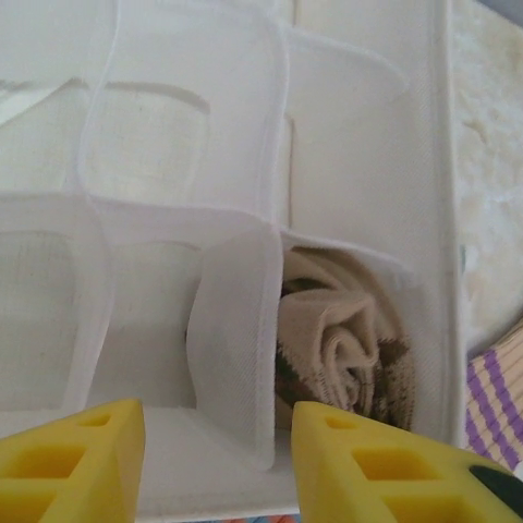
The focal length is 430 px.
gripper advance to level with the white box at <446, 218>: 8.1 cm
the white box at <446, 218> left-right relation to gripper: right
